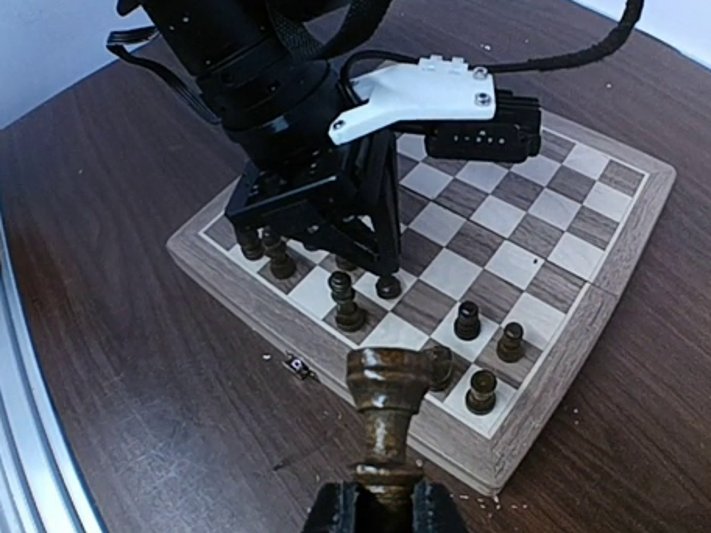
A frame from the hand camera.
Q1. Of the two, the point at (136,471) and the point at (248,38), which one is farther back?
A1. the point at (136,471)

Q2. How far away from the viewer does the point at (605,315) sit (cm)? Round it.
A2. approx. 30cm

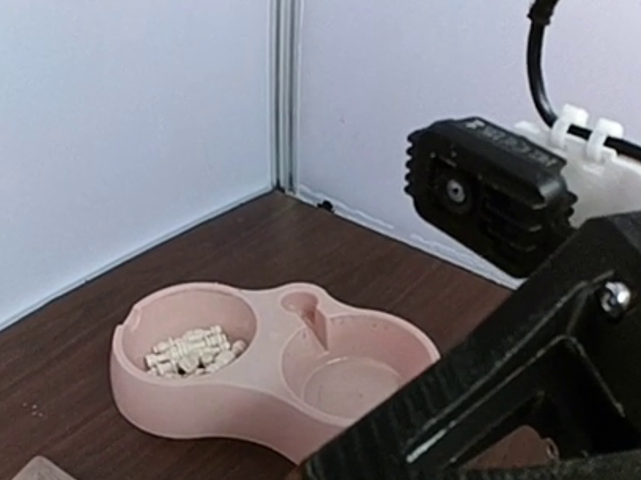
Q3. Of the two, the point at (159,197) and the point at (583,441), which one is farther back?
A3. the point at (159,197)

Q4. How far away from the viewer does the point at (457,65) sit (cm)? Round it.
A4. approx. 61cm

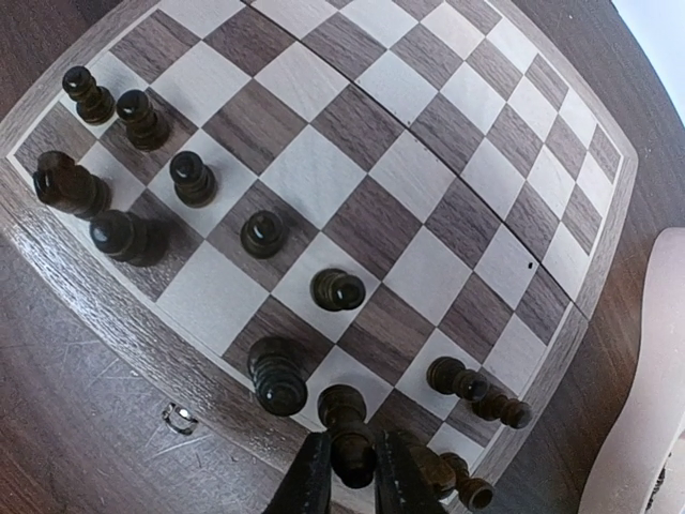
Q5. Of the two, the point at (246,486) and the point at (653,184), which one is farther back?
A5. the point at (653,184)

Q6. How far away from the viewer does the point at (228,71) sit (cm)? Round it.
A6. approx. 13cm

